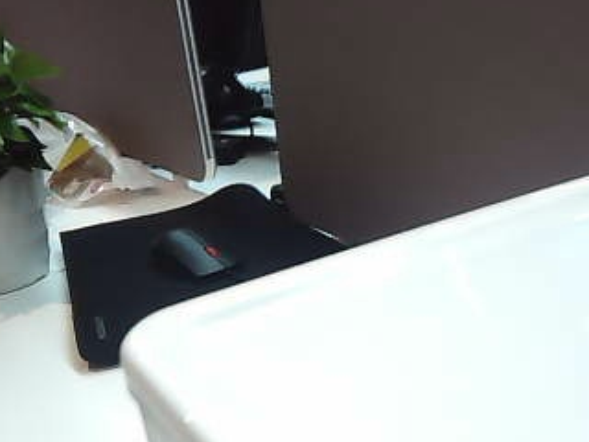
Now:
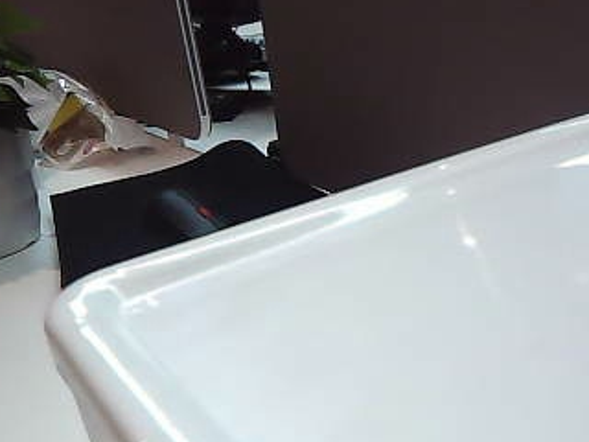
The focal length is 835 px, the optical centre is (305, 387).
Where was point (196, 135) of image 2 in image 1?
[200, 177]
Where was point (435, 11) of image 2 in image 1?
[438, 69]
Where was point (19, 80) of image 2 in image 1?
[35, 122]
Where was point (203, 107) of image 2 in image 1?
[208, 151]
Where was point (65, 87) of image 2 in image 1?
[74, 129]
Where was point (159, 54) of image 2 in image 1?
[167, 99]
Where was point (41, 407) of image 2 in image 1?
[54, 436]
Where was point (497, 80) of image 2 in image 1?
[497, 134]
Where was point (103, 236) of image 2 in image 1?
[113, 273]
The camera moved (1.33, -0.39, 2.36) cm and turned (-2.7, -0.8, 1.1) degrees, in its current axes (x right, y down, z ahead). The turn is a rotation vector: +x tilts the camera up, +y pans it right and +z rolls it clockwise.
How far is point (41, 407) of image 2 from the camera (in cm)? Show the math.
Same point in image 1: (54, 436)
Lens distortion: small
Without the rotation = (54, 436) rotated by (2.7, 0.8, -1.1) degrees = (68, 401)
Shift in x = 68 − 41 = 27 px
Pixels from centre = 68 − 305 = -237 px
Depth = (focal length × move right − pixels from centre × move ahead) / shift = (835 × 1.33 − (-237) × 2.36) / 27 = (1110.55 − (-559.32)) / 27 = 1669.87 / 27 = 61.8 cm
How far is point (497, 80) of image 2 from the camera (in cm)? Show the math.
Same point in image 1: (497, 134)
Lens distortion: small
Without the rotation = (497, 134) rotated by (2.7, 0.8, -1.1) degrees = (507, 86)
Shift in x = 507 − 497 = 10 px
Pixels from centre = 507 − 305 = 202 px
Depth = (focal length × move right − pixels from centre × move ahead) / shift = (835 × 1.33 − 202 × 2.36) / 10 = (1110.55 − 476.72) / 10 = 633.83 / 10 = 63.4 cm
